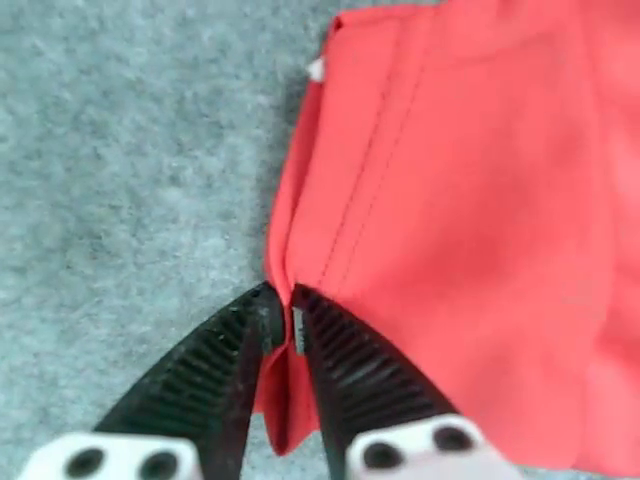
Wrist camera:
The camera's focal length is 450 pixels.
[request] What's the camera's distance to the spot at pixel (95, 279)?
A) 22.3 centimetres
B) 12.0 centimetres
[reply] B)
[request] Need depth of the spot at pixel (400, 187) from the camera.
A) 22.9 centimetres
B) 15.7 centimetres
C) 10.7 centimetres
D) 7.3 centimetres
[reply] C)
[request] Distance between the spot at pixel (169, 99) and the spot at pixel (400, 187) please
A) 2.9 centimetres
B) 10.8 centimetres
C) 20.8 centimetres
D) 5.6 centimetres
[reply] D)
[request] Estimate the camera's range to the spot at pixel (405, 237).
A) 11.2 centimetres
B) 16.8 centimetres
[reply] A)
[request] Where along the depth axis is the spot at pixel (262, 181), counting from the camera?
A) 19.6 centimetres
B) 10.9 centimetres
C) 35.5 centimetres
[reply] B)
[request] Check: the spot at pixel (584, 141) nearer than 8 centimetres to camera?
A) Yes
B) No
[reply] B)
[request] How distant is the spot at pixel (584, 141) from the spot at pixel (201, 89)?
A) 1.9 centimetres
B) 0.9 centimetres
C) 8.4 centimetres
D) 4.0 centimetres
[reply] C)
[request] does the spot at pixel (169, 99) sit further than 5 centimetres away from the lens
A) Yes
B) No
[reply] A)
